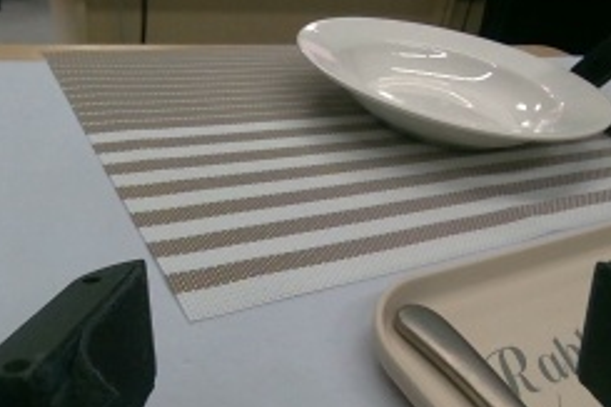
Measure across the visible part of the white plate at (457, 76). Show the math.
Real span: about 19.0 cm
Edges: (301, 50), (606, 126)
Span in the image = sqrt((606 - 301)^2 + (126 - 50)^2) = 314 px
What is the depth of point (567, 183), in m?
0.335
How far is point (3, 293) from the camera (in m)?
0.186
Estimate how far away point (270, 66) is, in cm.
41.9
